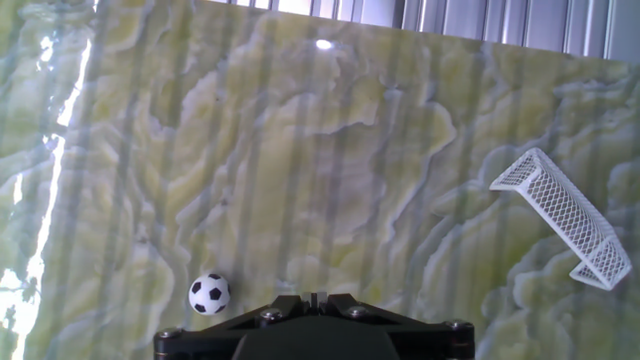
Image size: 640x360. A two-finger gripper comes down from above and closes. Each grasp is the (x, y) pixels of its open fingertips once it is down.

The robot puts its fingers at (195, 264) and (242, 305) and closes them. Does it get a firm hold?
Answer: Yes

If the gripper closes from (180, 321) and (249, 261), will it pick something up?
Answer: Yes

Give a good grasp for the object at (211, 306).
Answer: [[193, 267], [235, 313]]

